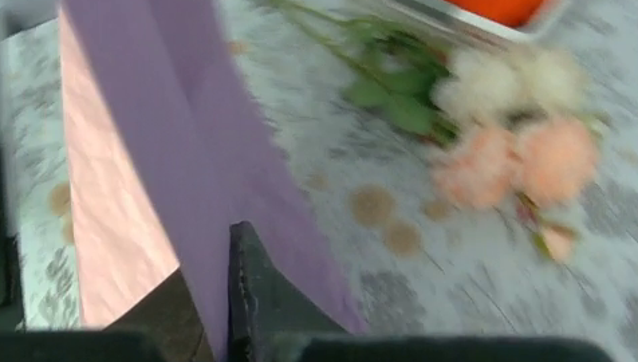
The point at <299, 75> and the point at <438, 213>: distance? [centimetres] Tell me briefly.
I'd say 19.9 centimeters.

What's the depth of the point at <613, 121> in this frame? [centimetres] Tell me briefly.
It's about 54.1 centimeters away.

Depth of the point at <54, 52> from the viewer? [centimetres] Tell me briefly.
Its depth is about 65.4 centimeters.

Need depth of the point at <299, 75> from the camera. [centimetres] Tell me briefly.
Its depth is about 59.7 centimeters.

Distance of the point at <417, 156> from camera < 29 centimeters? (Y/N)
N

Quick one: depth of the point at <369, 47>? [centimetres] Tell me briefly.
Depth: 57.4 centimeters.

